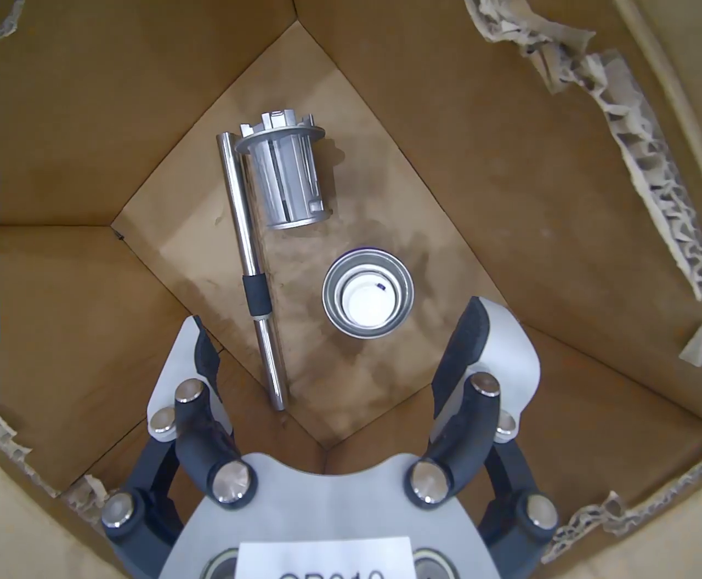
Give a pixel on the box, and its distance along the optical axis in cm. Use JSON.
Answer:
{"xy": [493, 163], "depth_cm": 11.2}

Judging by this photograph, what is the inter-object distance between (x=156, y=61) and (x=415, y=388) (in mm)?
297

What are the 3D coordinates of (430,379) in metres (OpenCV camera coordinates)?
(0.079, 0.081, 0.243)

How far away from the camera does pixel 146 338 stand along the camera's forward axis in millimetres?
183

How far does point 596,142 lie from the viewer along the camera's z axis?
0.215 feet

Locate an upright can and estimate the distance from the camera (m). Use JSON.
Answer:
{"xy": [367, 296], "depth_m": 0.118}

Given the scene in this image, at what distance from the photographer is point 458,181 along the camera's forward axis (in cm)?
15.4

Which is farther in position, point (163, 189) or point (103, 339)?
point (163, 189)

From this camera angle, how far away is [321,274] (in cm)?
22.1

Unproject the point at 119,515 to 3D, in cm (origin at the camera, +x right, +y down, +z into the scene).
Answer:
(-5.4, 5.4, 6.0)

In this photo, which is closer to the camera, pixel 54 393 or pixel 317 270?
pixel 54 393

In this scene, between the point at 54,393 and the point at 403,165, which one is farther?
the point at 403,165

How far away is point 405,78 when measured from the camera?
0.404 feet

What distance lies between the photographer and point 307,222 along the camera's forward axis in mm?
171

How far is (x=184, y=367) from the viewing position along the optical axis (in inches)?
3.71

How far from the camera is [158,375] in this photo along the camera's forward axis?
173 mm

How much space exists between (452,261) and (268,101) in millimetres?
190

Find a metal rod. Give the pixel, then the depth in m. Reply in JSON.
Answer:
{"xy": [252, 273], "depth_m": 0.208}

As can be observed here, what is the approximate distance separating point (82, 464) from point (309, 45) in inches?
11.06

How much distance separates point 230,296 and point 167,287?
57mm
